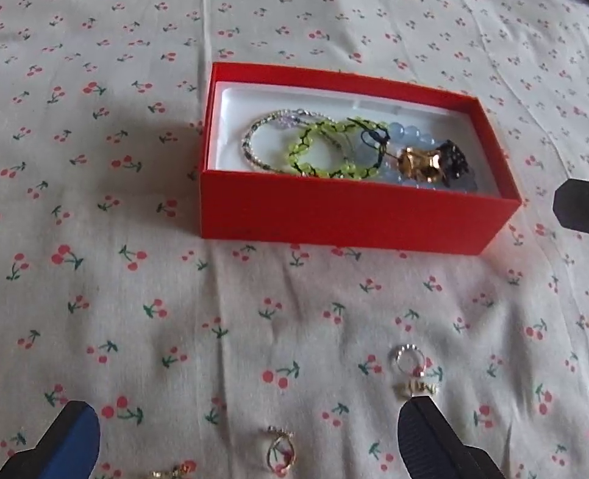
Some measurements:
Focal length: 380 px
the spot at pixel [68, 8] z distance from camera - 0.35 meters
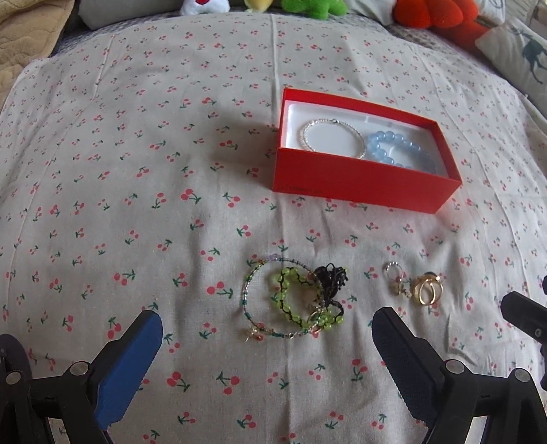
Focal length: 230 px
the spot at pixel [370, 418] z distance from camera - 0.14 meters
